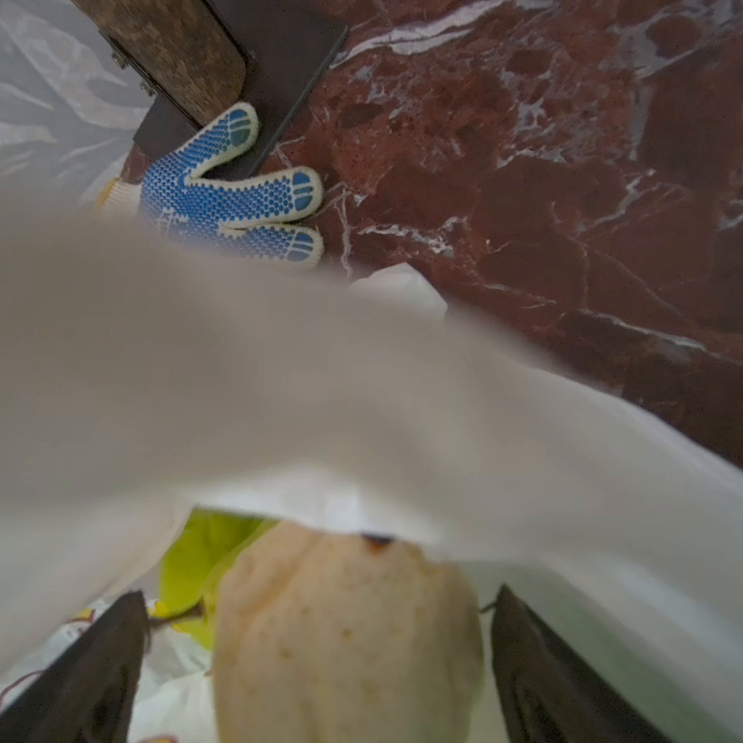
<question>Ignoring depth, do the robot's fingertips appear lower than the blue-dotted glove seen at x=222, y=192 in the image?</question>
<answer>Yes</answer>
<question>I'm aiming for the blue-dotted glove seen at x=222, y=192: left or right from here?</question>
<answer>Left</answer>
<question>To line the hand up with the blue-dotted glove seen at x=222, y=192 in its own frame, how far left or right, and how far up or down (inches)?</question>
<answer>2.5 in to the left / 2.5 in up</answer>
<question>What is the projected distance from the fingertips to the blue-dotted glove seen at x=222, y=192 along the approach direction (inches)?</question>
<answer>Around 9.4 in</answer>
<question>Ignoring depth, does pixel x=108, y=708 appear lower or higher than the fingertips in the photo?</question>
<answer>Lower</answer>
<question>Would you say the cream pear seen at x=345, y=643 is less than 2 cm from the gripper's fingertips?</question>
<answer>Yes</answer>
